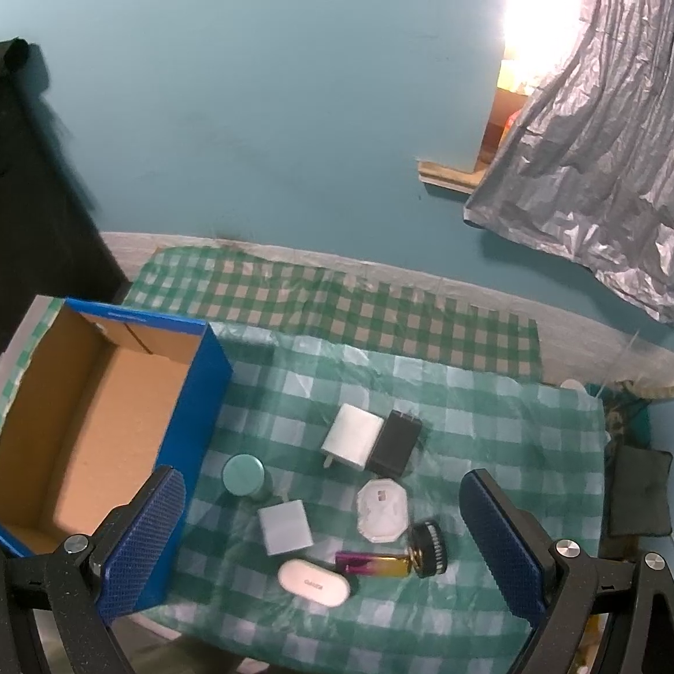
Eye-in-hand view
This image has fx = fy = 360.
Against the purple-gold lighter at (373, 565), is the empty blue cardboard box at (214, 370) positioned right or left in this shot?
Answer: left
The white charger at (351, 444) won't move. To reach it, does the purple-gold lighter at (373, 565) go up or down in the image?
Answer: up
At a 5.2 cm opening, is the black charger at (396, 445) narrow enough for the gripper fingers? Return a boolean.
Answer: true
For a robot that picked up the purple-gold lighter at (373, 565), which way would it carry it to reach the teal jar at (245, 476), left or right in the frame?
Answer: left
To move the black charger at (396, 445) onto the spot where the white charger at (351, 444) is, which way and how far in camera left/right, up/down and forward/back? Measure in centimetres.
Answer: left: 4.5 cm, up: 0.0 cm, forward: 1.4 cm
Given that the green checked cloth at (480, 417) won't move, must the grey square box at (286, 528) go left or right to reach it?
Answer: right
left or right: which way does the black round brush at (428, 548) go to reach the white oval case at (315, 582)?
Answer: left
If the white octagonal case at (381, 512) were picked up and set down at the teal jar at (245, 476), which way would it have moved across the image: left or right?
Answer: left
